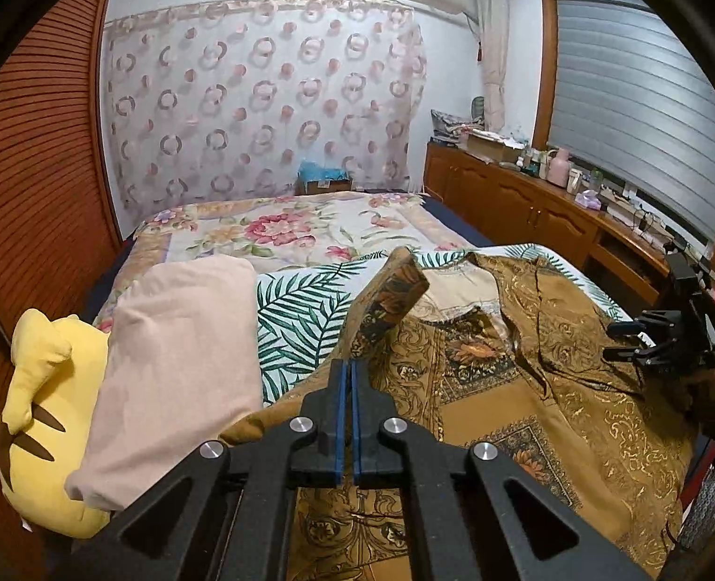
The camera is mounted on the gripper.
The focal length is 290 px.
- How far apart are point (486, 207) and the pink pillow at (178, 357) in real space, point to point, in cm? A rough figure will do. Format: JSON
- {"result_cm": 186}
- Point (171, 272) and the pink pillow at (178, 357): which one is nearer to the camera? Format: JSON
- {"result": "pink pillow at (178, 357)"}
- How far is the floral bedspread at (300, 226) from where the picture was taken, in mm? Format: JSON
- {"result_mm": 1076}
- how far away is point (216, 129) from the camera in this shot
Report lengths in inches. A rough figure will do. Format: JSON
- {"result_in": 59}
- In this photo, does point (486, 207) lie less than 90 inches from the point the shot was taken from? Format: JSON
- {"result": true}
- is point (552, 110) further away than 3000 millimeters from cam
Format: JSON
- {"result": false}
